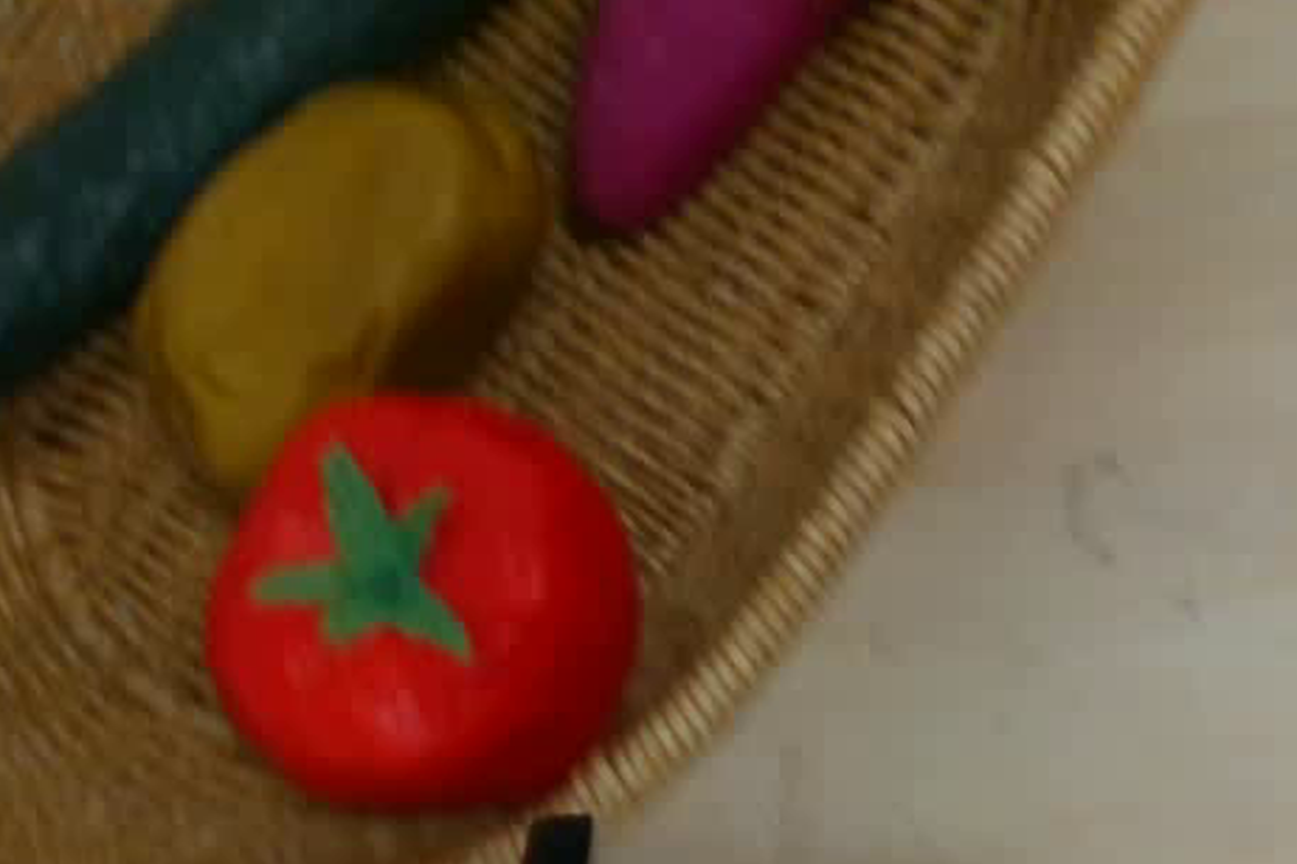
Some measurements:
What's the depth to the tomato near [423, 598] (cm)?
It's roughly 27.6 centimeters from the lens.
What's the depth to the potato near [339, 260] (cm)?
It's roughly 29.9 centimeters from the lens.
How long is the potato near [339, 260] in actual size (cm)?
Looks like 8.0 centimeters.
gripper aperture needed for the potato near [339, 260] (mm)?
About 46 millimeters across.
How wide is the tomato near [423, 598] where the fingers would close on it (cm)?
Probably around 7.2 centimeters.
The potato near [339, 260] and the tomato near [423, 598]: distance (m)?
I get 0.066 meters.
